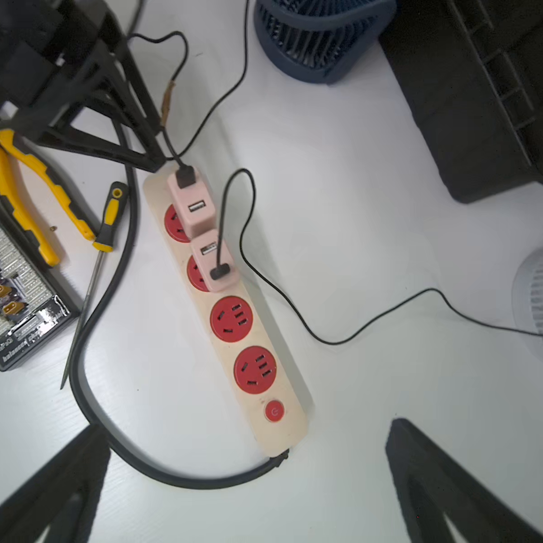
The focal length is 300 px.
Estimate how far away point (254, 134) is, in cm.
32.5
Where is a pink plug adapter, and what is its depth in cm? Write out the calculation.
Location: (202, 245)
Endpoints: (198, 267), (230, 253)
Span in the image = √((230 - 198)² + (267 - 253)²) = 35 px
Actual span ≈ 3.0 cm
Depth = focal length × actual span / span in the image = 300 × 3.0 / 35 = 25.7 cm
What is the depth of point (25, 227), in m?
0.259
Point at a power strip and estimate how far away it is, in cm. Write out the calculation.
Location: (239, 338)
Endpoints: (202, 321), (249, 298)
Span in the image = √((249 - 202)² + (321 - 298)²) = 52 px
Actual span ≈ 4.5 cm
Depth = focal length × actual span / span in the image = 300 × 4.5 / 52 = 26.0 cm
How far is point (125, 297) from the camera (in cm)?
28.0
